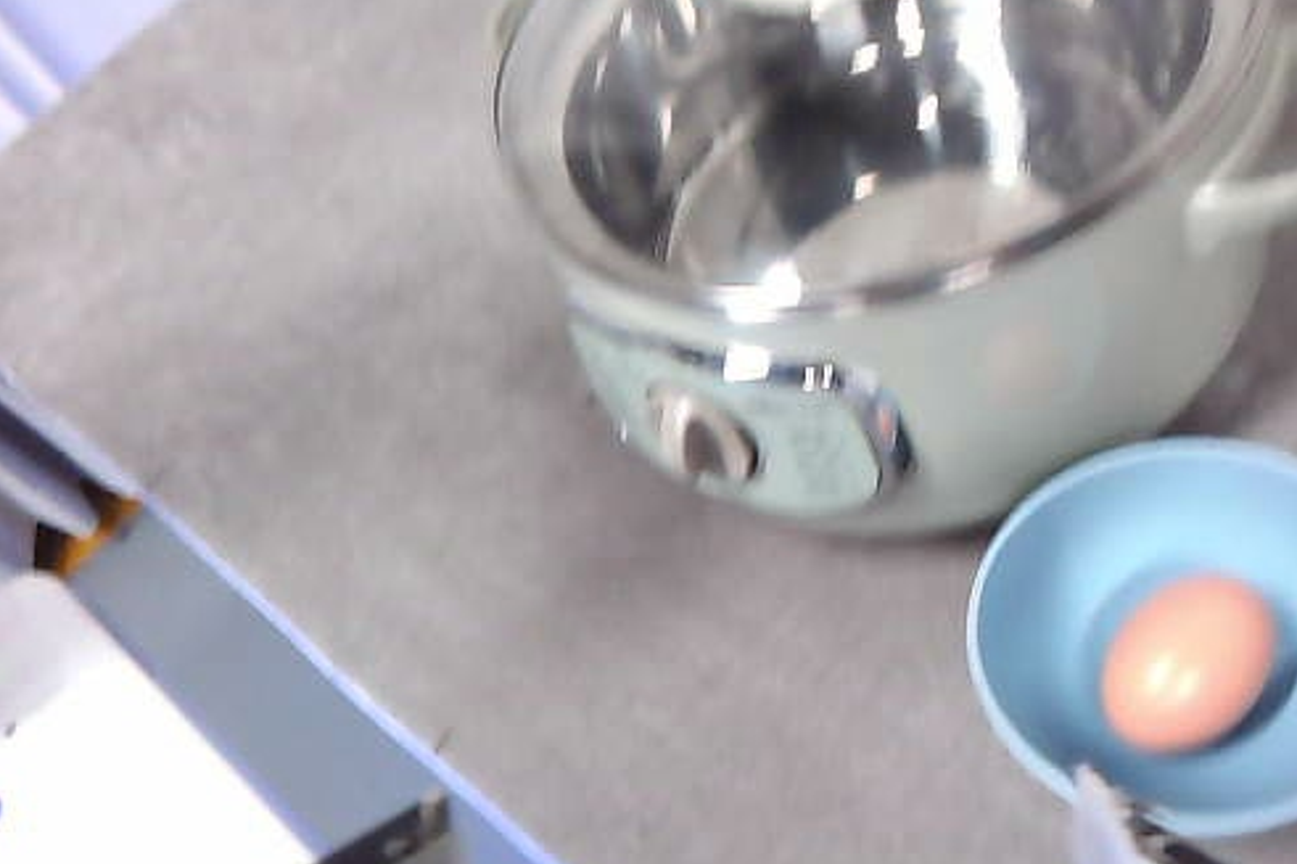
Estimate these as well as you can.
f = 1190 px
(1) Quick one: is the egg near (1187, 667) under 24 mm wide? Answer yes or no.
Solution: no
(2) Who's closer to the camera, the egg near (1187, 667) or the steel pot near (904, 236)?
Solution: Of the egg near (1187, 667) and the steel pot near (904, 236), the one in front from the camera's view is the egg.
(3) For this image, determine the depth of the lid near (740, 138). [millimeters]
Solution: Seen from the camera, the lid near (740, 138) lies at a depth of 475 mm.
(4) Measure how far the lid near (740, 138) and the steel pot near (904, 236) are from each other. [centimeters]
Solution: The distance from the lid near (740, 138) to the steel pot near (904, 236) is 7.6 cm.
